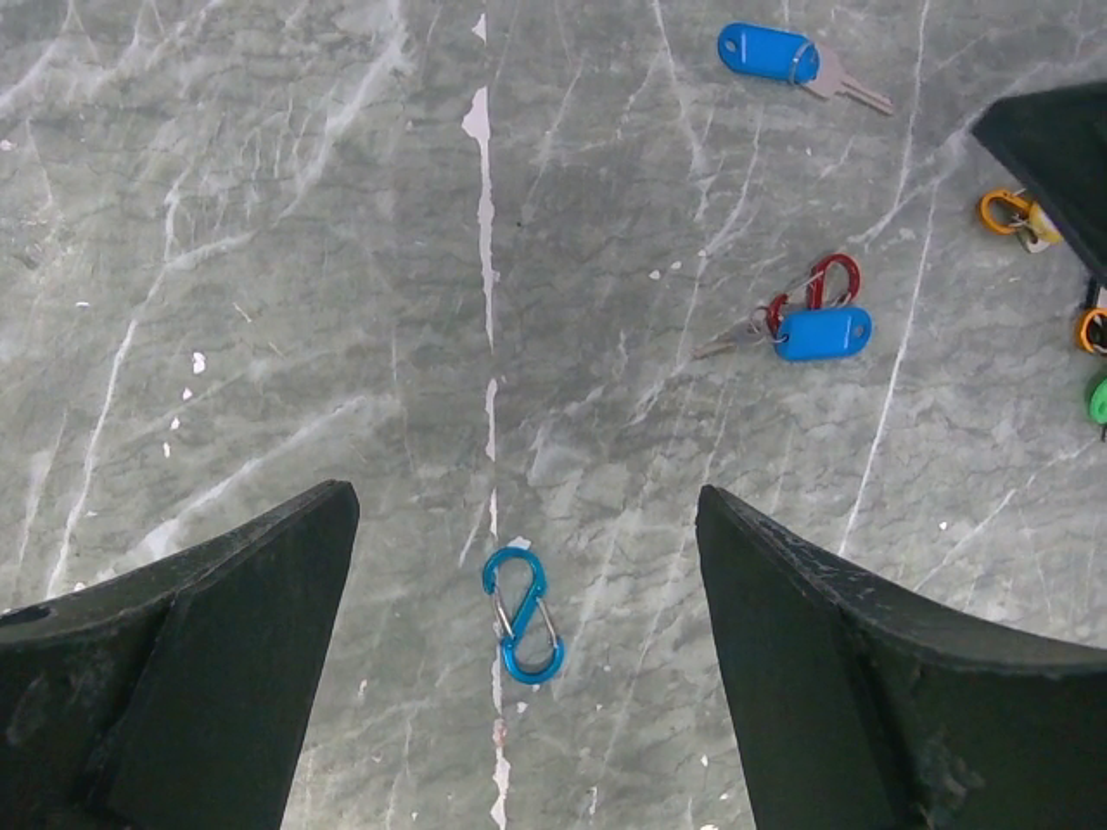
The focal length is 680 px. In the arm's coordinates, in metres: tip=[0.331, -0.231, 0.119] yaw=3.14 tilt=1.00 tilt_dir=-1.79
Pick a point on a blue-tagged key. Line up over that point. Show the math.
Blue-tagged key: pixel (751, 51)
Going straight down, the gripper lands at: (470, 496)
Offset right in the image ≈ 0.118 m
Offset up in the image ≈ 0.189 m
Image right, in the arm's axes = (cos(yaw), sin(yaw)) = (cos(3.14), sin(3.14)) = (-1.000, 0.002)
Image up, in the arm's axes = (-sin(yaw), cos(yaw)) = (-0.002, -1.000)
Move = offset right × image right + offset up × image up = 0.118 × (-1.000, 0.002) + 0.189 × (-0.002, -1.000) = (-0.118, -0.189) m
Target = tip + move = (0.331, -0.231) + (-0.118, -0.189) = (0.213, -0.420) m
Distance to move = √((-0.118)² + (-0.189)²) = 0.223 m
Lined up to begin with (within 0.02 m)? 0.223 ≥ 0.02, so no
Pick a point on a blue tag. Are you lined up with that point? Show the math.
Blue tag: pixel (824, 332)
Going straight down, the gripper lands at: (470, 496)
Offset right in the image ≈ 0.148 m
Offset up in the image ≈ 0.067 m
Image right, in the arm's axes = (cos(yaw), sin(yaw)) = (cos(3.14), sin(3.14)) = (-1.000, 0.002)
Image up, in the arm's axes = (-sin(yaw), cos(yaw)) = (-0.002, -1.000)
Move = offset right × image right + offset up × image up = 0.148 × (-1.000, 0.002) + 0.067 × (-0.002, -1.000) = (-0.148, -0.067) m
Target = tip + move = (0.331, -0.231) + (-0.148, -0.067) = (0.183, -0.298) m
Distance to move = √((-0.148)² + (-0.067)²) = 0.162 m
Lined up (within 0.02 m)? 0.162 ≥ 0.02, so no
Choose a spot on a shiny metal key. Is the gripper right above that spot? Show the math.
Shiny metal key: pixel (832, 82)
Going straight down, the gripper lands at: (470, 496)
Offset right in the image ≈ 0.162 m
Offset up in the image ≈ 0.185 m
Image right, in the arm's axes = (cos(yaw), sin(yaw)) = (cos(3.14), sin(3.14)) = (-1.000, 0.002)
Image up, in the arm's axes = (-sin(yaw), cos(yaw)) = (-0.002, -1.000)
Move = offset right × image right + offset up × image up = 0.162 × (-1.000, 0.002) + 0.185 × (-0.002, -1.000) = (-0.162, -0.185) m
Target = tip + move = (0.331, -0.231) + (-0.162, -0.185) = (0.169, -0.416) m
Distance to move = √((-0.162)² + (-0.185)²) = 0.246 m
Lined up (within 0.02 m)? 0.246 ≥ 0.02, so no
